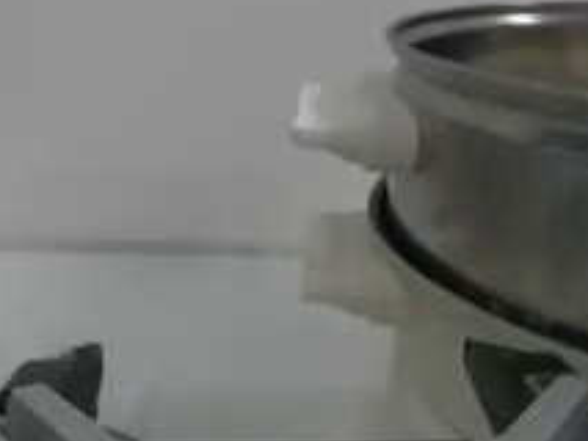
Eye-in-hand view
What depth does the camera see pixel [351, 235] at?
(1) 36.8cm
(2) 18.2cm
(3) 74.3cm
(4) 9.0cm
1
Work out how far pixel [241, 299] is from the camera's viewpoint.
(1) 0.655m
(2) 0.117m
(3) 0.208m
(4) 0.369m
1
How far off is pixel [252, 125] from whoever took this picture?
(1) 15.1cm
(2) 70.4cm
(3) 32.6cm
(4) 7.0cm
2
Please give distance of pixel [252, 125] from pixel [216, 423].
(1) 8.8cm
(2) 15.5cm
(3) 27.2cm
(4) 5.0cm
3
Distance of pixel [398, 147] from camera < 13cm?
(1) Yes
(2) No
2
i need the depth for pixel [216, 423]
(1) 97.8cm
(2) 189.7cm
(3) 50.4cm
3
